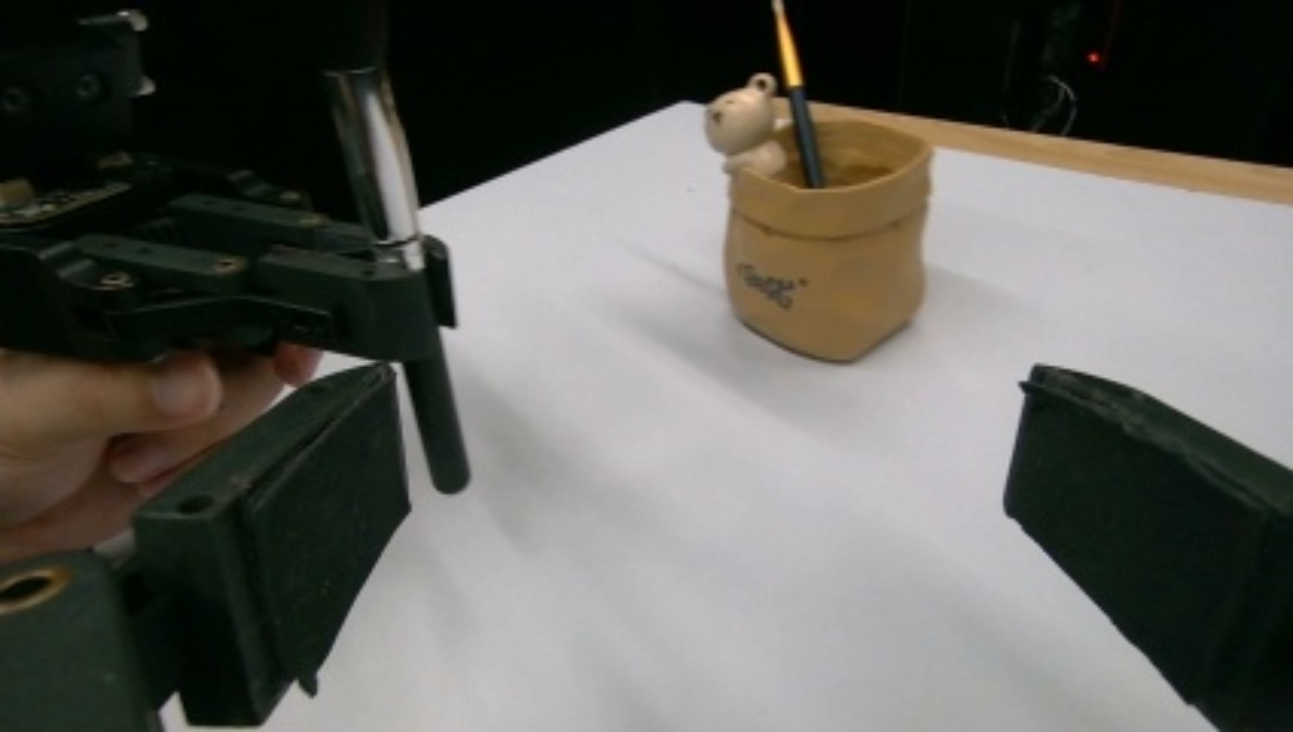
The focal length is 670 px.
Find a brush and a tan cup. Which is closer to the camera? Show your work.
Brush: pixel (806, 135), depth ≈ 27.5 cm
Tan cup: pixel (824, 266), depth ≈ 24.7 cm
Compare the depths: 24.7 < 27.5
Closer: tan cup
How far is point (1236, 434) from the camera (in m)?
0.211
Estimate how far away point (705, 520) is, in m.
0.219
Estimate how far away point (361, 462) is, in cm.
8.2
